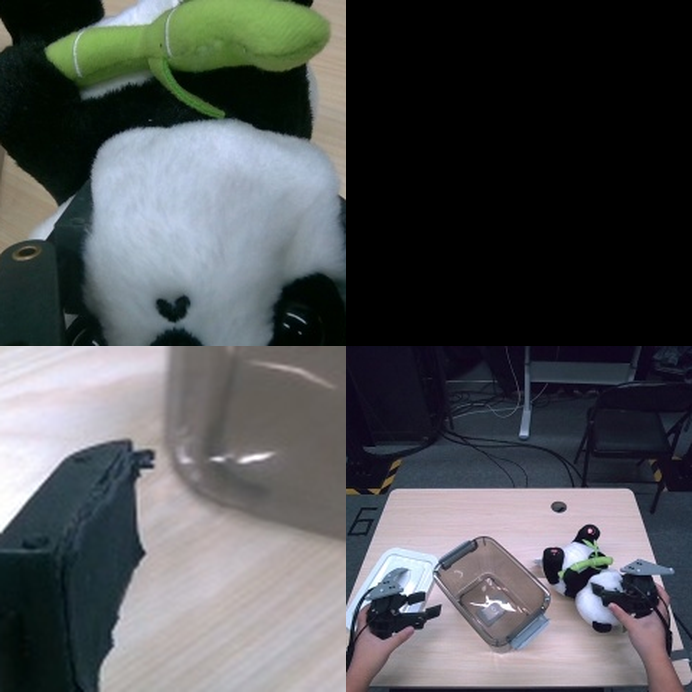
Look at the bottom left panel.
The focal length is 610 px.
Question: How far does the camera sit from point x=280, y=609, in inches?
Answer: 7in

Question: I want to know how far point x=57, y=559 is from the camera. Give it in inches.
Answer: 3in

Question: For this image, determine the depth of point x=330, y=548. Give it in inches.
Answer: 8in

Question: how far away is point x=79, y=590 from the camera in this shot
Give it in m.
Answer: 0.08m

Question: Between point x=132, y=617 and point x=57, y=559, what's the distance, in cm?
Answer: 11cm

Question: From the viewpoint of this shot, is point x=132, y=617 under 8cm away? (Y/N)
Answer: N

